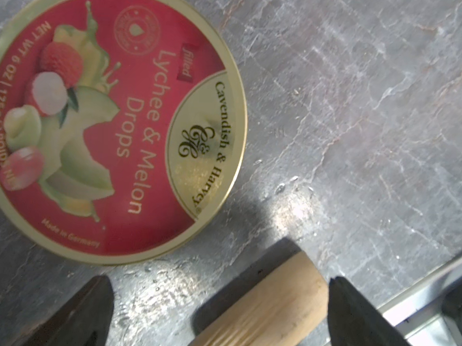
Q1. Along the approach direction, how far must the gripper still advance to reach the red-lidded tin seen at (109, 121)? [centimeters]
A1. That'd be 2.9 centimeters.

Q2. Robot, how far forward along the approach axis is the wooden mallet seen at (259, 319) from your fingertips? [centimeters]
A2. Approx. 1.0 centimeters.

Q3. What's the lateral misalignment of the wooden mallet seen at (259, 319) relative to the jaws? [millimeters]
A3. Roughly 20 millimeters to the right for the wooden mallet seen at (259, 319).

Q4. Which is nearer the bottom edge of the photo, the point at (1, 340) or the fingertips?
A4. The point at (1, 340) is nearer the bottom of the photo than the fingertips.

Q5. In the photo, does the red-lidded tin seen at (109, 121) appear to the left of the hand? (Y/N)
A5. Y

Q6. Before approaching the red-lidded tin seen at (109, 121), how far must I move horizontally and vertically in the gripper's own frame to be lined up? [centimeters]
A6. In the gripper's own frame, pointing the fingers straight at the red-lidded tin seen at (109, 121) calls for a shift of 3.8 centimeters to the left and 5.1 centimeters up.

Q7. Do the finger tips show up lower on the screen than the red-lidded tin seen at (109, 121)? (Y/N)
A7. Y.

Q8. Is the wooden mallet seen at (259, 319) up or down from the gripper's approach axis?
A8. In the end effector's frame, the vertical direction toward the wooden mallet seen at (259, 319) is down.

